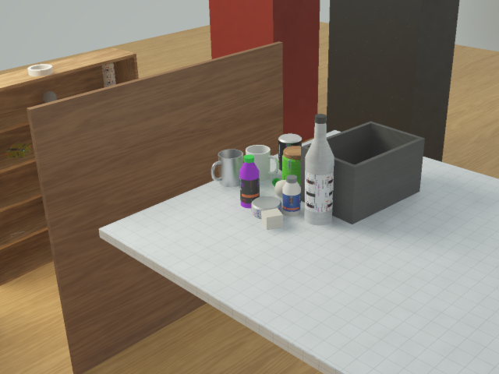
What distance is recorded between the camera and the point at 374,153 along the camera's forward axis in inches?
80.99

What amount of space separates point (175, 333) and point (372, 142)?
1045 millimetres

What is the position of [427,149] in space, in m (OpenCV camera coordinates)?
(0.903, -0.188, 3.371)

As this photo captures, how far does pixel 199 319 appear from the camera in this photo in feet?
8.415

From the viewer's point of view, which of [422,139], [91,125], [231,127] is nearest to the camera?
[422,139]

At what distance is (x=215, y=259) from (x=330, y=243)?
30.1 centimetres

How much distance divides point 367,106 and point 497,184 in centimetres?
138.5

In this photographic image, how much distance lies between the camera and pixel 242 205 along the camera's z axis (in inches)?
75.50

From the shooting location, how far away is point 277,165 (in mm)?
2045

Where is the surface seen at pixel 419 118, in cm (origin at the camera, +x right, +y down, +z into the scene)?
(82.0, -33.4, 321.6)

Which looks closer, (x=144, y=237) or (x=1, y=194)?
(x=144, y=237)

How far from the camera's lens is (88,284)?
220.2 cm

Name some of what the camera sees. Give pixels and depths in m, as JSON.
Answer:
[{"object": "bottle", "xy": [319, 177], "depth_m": 1.746}]

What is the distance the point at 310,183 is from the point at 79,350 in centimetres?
105.3

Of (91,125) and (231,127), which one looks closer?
(91,125)

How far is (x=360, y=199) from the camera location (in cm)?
179.5

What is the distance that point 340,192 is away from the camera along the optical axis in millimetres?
1805

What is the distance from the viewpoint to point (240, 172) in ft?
6.163
